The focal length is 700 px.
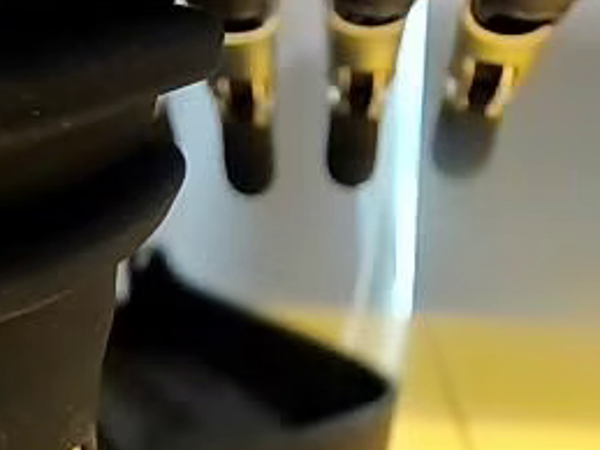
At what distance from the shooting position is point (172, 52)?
0.07m

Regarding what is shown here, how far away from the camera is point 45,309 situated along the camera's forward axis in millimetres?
65

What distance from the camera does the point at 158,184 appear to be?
70 millimetres

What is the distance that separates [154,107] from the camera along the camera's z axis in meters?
0.07

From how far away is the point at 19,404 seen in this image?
67mm

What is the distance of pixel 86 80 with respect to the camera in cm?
5.8

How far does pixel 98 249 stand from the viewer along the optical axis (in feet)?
0.21

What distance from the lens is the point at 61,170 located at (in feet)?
0.21

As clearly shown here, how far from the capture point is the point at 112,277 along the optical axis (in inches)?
2.86
